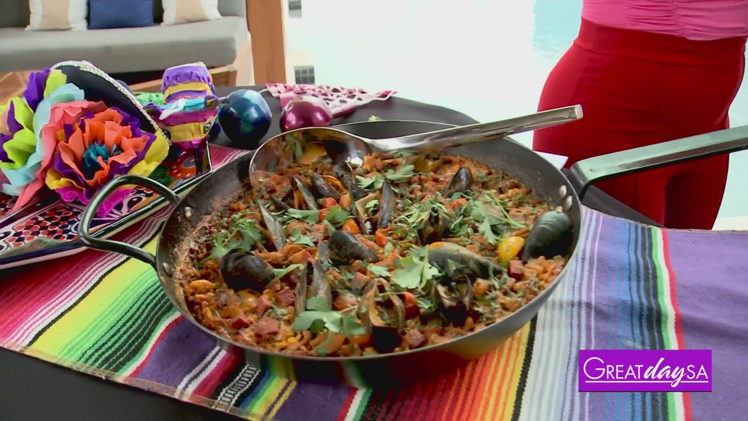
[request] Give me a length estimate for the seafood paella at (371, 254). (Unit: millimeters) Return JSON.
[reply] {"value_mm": 343}
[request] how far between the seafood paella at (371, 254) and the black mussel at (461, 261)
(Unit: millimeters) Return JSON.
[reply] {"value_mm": 84}
